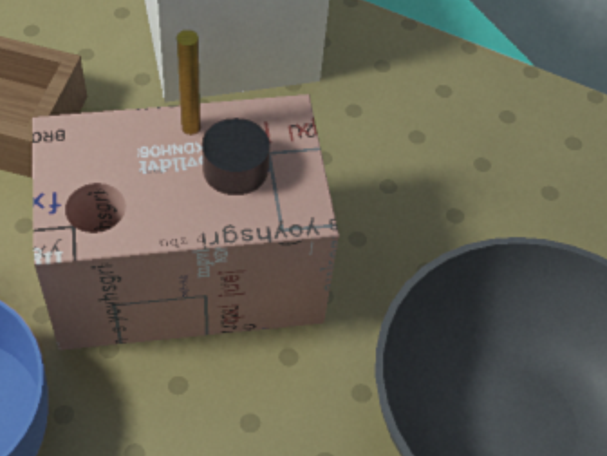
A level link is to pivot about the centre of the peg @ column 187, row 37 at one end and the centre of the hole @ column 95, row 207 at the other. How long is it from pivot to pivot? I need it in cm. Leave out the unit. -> 5
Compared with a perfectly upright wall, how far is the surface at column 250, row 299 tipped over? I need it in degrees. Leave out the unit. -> 0
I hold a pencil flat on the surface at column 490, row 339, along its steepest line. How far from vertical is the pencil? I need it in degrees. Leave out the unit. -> 53
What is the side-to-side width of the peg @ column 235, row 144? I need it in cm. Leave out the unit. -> 3
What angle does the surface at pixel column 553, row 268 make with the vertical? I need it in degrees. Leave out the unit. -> 19
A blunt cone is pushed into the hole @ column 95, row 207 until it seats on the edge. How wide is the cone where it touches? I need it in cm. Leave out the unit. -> 2
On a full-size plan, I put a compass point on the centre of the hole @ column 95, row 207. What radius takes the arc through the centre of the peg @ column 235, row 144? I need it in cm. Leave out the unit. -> 6
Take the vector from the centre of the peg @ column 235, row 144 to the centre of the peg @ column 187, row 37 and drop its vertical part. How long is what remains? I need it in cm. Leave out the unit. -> 3
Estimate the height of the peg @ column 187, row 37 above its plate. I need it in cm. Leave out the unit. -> 5
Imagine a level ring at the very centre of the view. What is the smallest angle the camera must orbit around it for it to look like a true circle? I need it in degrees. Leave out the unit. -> 34
